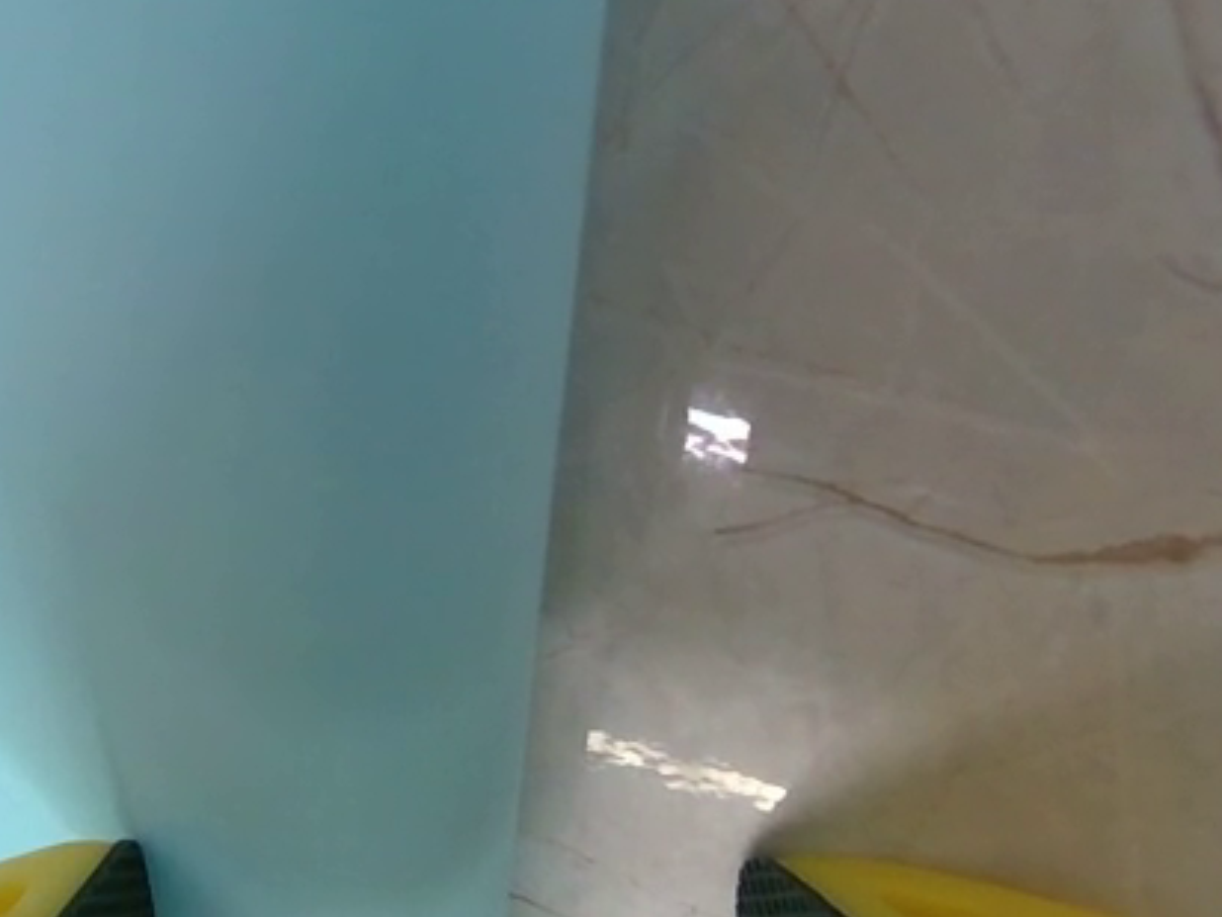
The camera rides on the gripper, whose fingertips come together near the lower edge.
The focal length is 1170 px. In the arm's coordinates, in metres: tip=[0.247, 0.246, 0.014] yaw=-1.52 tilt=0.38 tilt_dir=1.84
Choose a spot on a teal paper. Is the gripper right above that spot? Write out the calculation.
Teal paper: pixel (81, 126)
Where the gripper would land: (480, 849)
Gap right in the image ≈ -0.027 m
Gap up in the image ≈ 0.057 m
Image right, in the arm's axes = (cos(yaw), sin(yaw)) = (cos(-1.52), sin(-1.52)) = (0.051, -0.999)
Image up, in the arm's axes = (-sin(yaw), cos(yaw)) = (0.999, 0.051)
Move = gap right * image right + gap up * image up = -0.027 * (0.051, -0.999) + 0.057 * (0.999, 0.051) = (0.056, 0.030) m
Goal = tip + move = (0.247, 0.246) + (0.056, 0.030) = (0.303, 0.276) m
Distance to move = sqrt(0.056^2 + 0.030^2) = 0.064 m
Lined up (within 0.02 m)? 0.064 >= 0.02, so no
